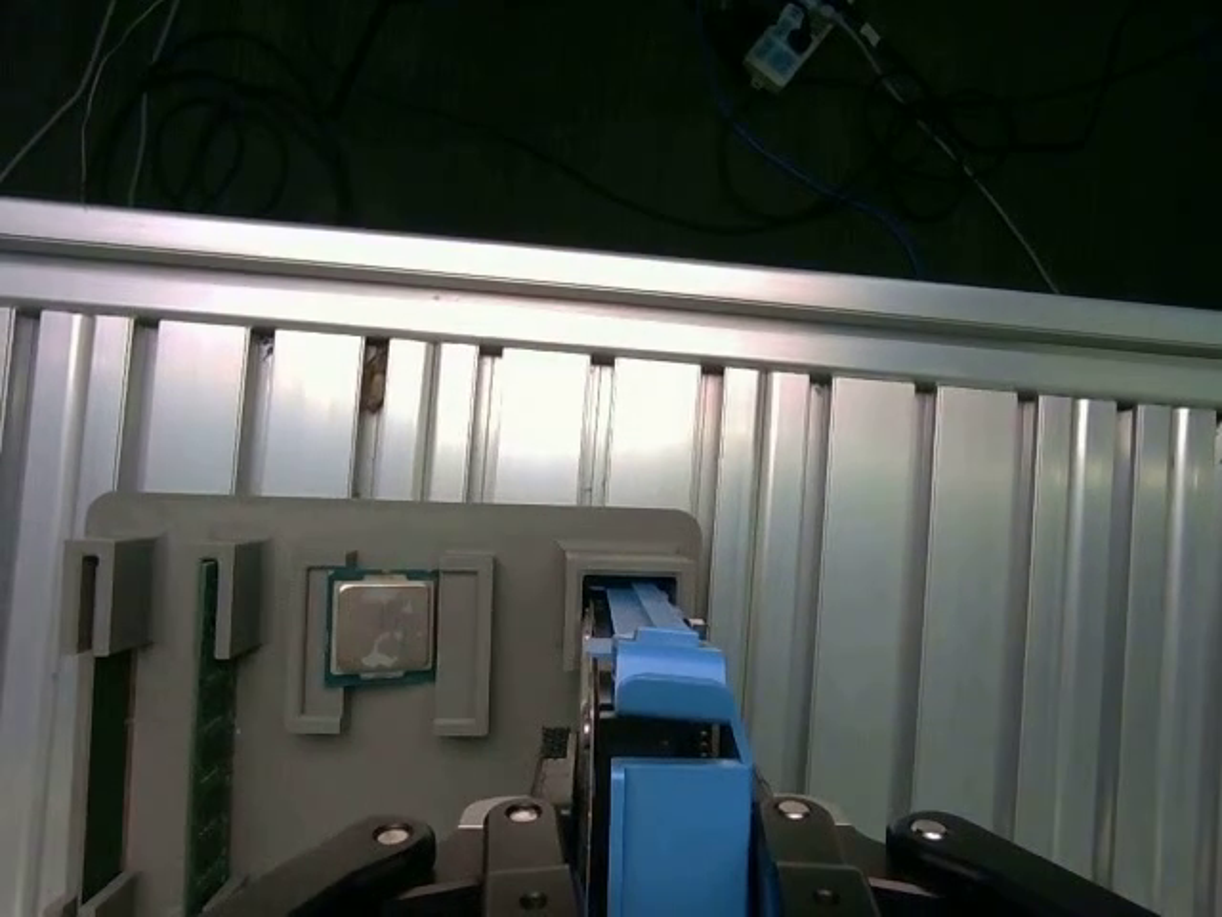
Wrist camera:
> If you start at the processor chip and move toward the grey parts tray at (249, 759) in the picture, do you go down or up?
down
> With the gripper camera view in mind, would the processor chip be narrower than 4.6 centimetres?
Yes
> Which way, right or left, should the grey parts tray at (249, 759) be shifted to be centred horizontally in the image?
right
